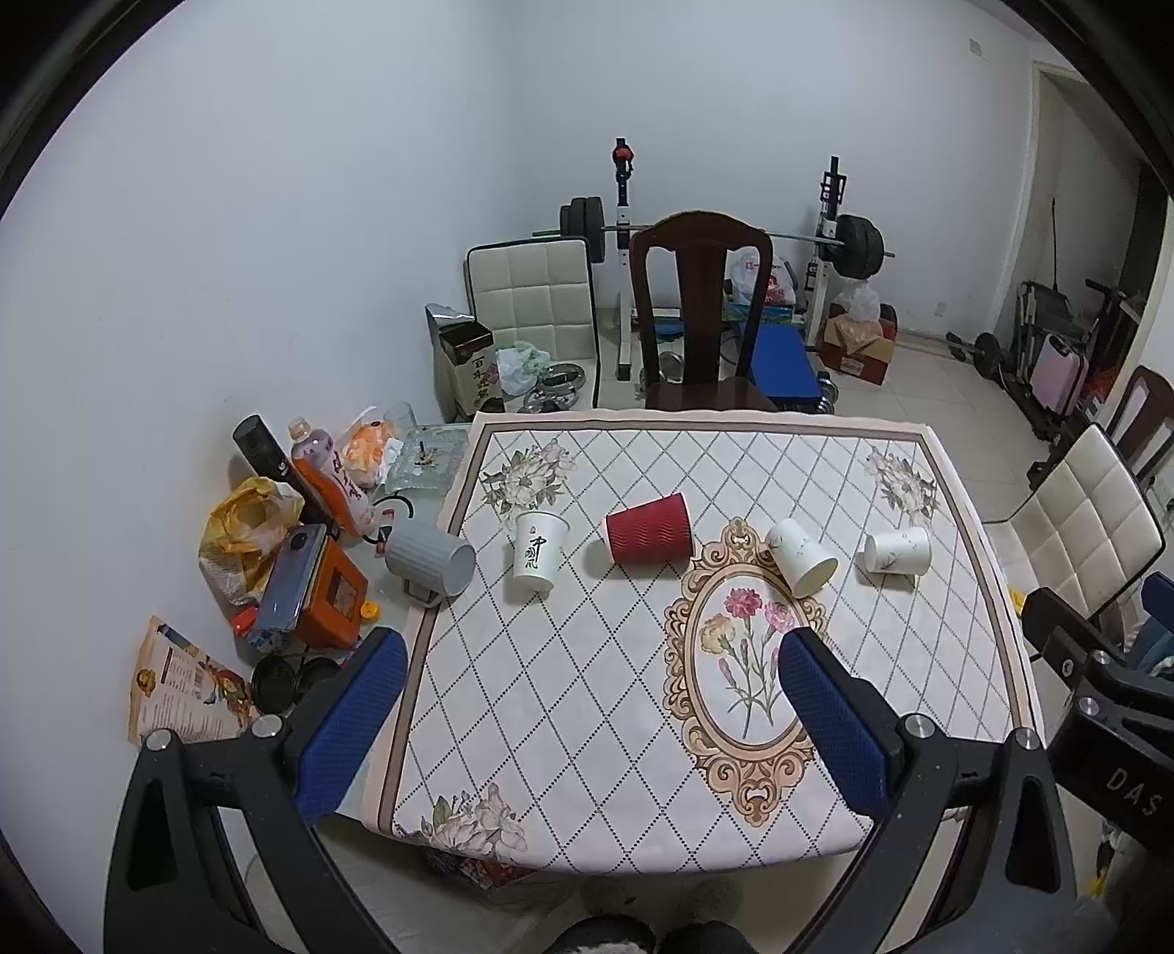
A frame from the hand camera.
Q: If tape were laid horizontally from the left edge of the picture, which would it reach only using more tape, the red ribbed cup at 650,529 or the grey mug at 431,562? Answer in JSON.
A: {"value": "the red ribbed cup"}
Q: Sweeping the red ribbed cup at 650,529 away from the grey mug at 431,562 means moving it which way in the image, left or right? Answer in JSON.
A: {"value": "right"}
